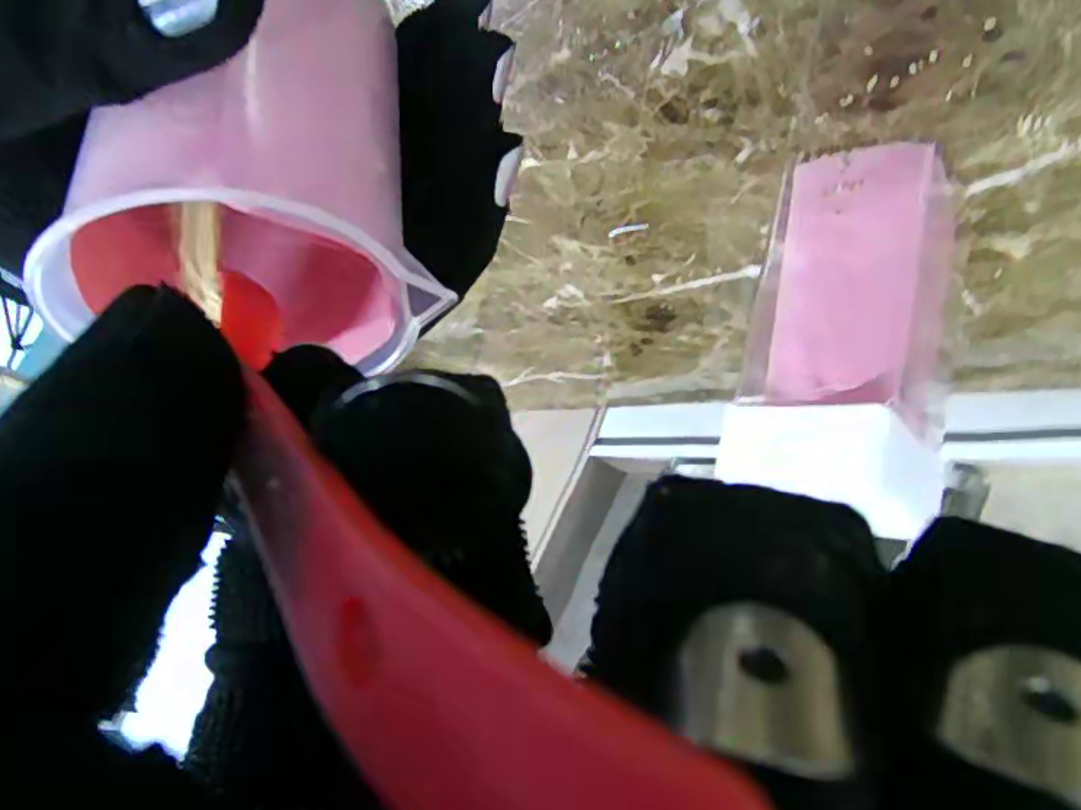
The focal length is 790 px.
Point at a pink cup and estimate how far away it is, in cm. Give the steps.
Location: (263, 137)
Endpoints: (144, 98), (424, 322)
Size in pixels = sqrt((424 - 144)**2 + (322 - 98)**2) = 359 px
True size ~ 6.0 cm
Distance = focal length * true size / size in pixels = 790 * 6.0 / 359 = 13.2 cm
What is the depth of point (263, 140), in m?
0.127
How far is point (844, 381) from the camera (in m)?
0.262
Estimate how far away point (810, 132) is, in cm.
29.1
